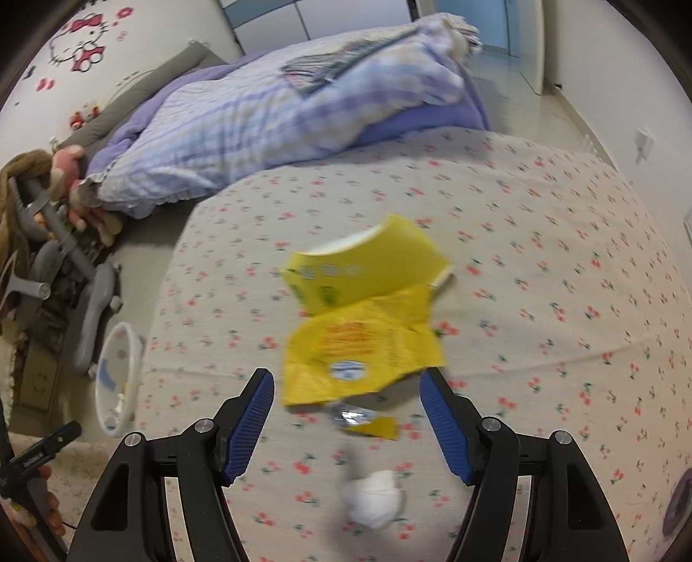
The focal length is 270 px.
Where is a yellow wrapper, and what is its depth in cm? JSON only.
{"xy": [359, 346], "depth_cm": 17.9}
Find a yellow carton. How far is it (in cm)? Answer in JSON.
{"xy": [368, 264], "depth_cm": 17.4}
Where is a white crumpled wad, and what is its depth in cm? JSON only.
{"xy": [374, 497], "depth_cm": 13.7}
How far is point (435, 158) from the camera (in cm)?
28.8
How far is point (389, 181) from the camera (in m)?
0.287
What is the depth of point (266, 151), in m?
0.357
